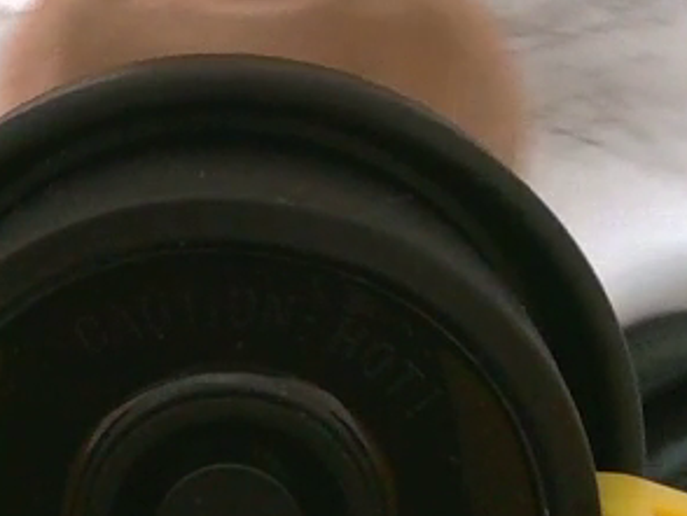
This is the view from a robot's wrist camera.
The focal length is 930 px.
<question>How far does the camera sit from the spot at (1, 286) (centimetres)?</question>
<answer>As far as I can tell, the spot at (1, 286) is 8 centimeters from the camera.</answer>
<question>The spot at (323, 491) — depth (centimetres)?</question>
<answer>Relative to the camera, the spot at (323, 491) sits at a depth of 8 centimeters.</answer>
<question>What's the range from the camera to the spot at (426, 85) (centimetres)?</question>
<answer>Measured from the camera, the spot at (426, 85) is 18 centimeters away.</answer>
